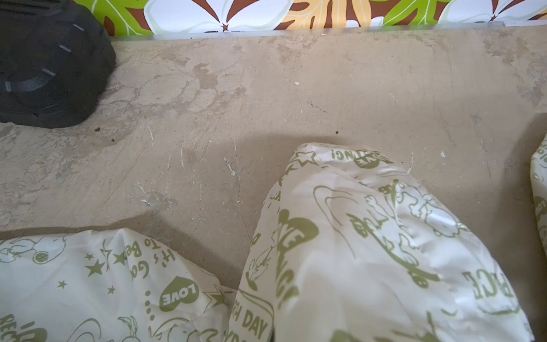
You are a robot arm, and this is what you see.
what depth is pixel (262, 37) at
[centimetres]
39.4

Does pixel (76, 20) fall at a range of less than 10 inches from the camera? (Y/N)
N

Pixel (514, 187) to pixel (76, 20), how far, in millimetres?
545

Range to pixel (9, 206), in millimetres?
273

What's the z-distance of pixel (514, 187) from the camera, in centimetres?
28.1

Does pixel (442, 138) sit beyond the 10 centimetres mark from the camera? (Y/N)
Y

